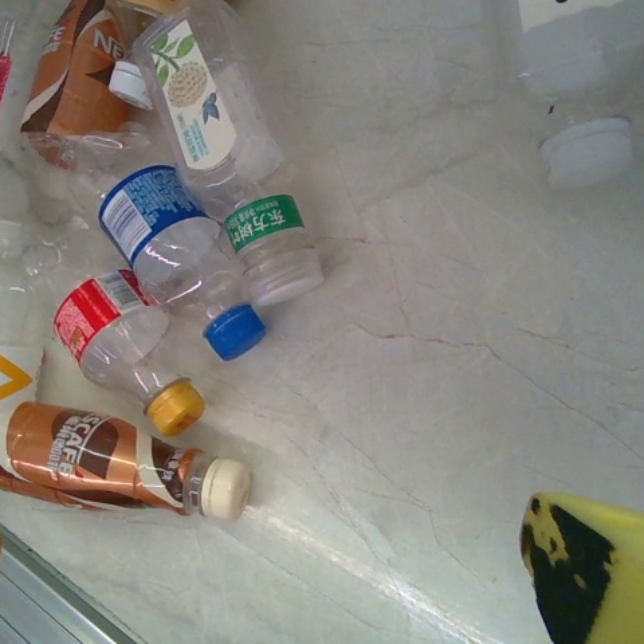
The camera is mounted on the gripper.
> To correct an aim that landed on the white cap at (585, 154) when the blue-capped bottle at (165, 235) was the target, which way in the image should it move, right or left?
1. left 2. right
1
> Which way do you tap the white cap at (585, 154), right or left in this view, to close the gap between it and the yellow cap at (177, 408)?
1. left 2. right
1
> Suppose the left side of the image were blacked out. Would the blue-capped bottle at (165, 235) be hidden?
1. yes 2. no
1
